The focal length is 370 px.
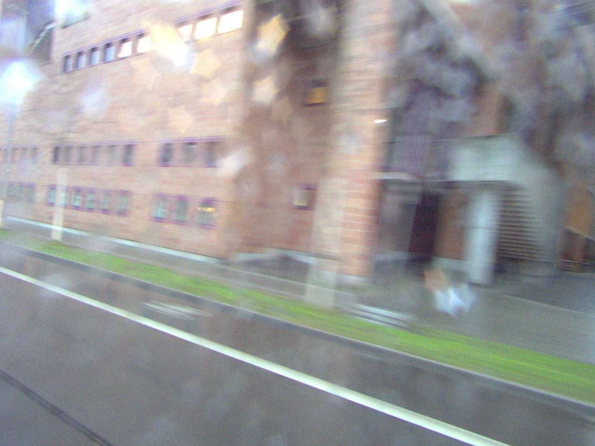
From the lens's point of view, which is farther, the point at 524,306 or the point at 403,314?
the point at 524,306

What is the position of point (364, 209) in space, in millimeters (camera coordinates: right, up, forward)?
(1819, 345, 10055)

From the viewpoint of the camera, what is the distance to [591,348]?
6.67 metres

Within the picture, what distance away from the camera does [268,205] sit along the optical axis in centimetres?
1379

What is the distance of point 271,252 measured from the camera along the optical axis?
14.3m

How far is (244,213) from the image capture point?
12688 mm

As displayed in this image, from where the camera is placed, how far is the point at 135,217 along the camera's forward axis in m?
14.4

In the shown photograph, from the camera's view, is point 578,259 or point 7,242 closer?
point 7,242

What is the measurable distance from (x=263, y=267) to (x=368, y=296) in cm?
431

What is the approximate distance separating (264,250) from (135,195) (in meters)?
5.59

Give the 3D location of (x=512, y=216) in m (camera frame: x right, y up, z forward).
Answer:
(8.46, 0.22, 14.79)

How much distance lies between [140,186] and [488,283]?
1374cm

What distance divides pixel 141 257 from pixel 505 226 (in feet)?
46.5

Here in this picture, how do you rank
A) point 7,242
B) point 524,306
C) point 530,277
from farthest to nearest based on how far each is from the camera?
point 530,277 → point 7,242 → point 524,306

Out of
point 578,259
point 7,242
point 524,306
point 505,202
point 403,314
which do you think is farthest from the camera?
point 578,259

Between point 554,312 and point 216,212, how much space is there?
10.1 m

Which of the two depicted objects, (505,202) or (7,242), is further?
(505,202)

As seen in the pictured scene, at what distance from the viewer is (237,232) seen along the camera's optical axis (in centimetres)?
1246

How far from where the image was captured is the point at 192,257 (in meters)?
12.6

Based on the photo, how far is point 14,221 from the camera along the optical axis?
19999mm

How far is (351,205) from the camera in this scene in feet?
32.9

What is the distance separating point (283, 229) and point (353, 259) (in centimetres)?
529

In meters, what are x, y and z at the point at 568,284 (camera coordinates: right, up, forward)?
(11.00, -2.42, 15.32)
